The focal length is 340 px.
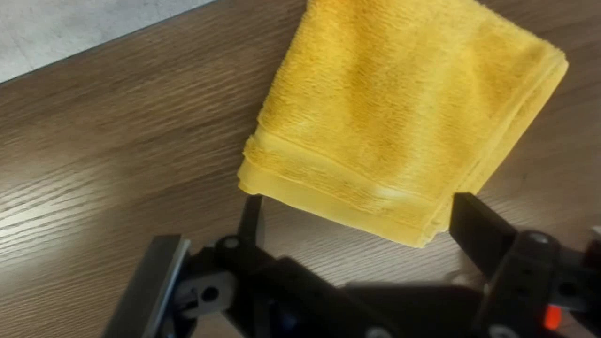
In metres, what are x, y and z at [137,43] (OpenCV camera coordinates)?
(-0.106, -0.081, 0.223)

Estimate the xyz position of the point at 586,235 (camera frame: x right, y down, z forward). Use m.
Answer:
(0.254, 0.059, 0.307)

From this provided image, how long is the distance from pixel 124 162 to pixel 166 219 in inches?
2.14

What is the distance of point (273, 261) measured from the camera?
0.320 ft

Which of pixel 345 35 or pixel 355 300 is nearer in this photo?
pixel 355 300

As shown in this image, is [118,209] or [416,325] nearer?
[416,325]

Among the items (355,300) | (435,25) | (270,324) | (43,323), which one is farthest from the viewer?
(43,323)

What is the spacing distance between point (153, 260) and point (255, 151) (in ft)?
0.466

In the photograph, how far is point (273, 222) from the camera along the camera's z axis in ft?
0.935

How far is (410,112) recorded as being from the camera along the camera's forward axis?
0.247 meters

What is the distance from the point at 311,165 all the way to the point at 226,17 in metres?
0.114

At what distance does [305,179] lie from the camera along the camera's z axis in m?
0.249

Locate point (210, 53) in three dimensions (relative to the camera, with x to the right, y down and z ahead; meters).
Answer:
(-0.060, -0.077, 0.229)

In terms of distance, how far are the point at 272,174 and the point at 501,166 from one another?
0.186 m

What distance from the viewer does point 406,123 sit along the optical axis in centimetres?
25.0

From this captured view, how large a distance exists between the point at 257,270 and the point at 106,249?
0.238 meters

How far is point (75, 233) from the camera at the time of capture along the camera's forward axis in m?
0.271

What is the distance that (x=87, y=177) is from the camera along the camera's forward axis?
0.254m

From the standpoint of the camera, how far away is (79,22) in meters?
0.217

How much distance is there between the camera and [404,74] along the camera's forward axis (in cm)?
23.5

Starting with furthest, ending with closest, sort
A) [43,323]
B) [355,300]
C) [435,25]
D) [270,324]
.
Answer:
[43,323]
[435,25]
[270,324]
[355,300]

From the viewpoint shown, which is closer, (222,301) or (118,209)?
(222,301)
